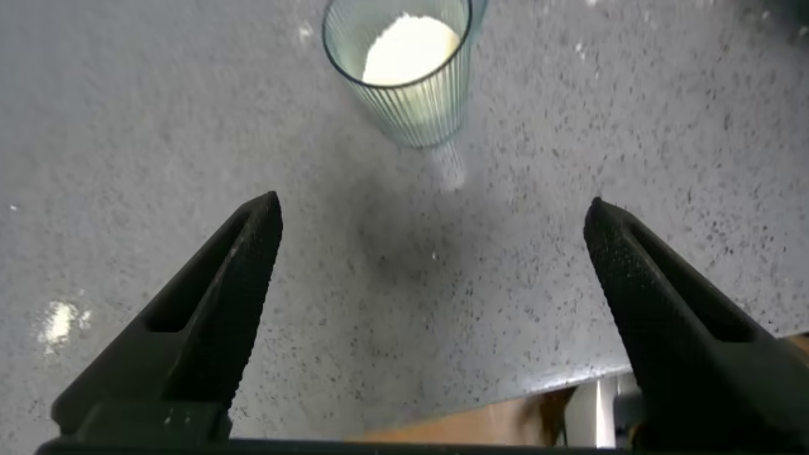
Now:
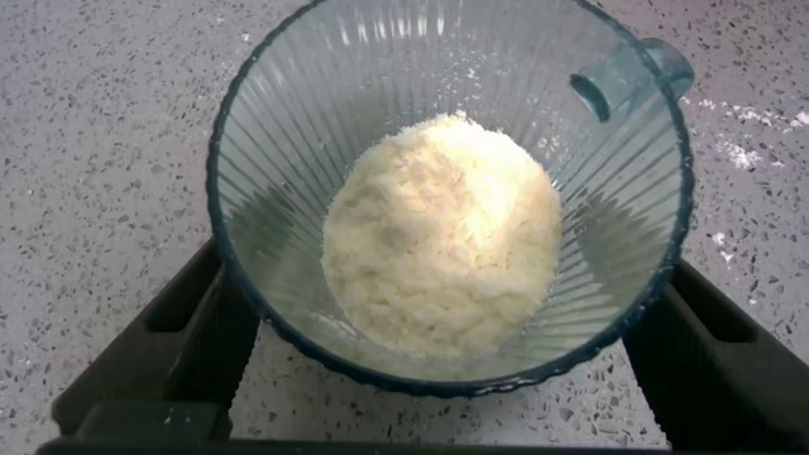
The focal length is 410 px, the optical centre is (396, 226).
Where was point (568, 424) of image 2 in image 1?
[503, 154]
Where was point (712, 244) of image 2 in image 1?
[576, 51]
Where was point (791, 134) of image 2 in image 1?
out of view
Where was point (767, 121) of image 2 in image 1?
out of view
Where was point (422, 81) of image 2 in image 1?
out of view
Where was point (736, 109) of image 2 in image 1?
out of view
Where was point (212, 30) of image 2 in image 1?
out of view
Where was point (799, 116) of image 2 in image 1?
out of view
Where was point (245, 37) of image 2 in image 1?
out of view
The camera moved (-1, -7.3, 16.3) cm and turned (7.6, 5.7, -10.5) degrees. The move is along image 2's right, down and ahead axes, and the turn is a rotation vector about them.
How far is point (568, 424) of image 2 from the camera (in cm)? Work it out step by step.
In image 1: (503, 154)
Lens distortion: small
Corrected for the turn = (503, 154) rotated by (-7.6, -5.7, 10.5) degrees = (466, 226)
Disparity in y = 226 - 424 = -198 px
Pixels from centre = 226 - 226 = 0 px
Depth = (focal length * move down - pixels from centre * move ahead) / disparity = (410 * (-7.3) - 0 * 16.3) / (-198) = (-2993 - 0) / (-198) = -2993 / (-198) = 15.1 cm
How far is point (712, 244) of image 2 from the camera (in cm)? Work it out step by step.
In image 1: (576, 51)
Lens distortion: small
Corrected for the turn = (576, 51) rotated by (-7.6, -5.7, 10.5) degrees = (545, 146)
Disparity in x = 545 - 712 = -167 px
Pixels from centre = 545 - 396 = 149 px
Depth = (focal length * move right - pixels from centre * move ahead) / disparity = (410 * (-1) - 149 * 16.3) / (-167) = (-410 - 2428.7) / (-167) = -2838.7 / (-167) = 17.0 cm
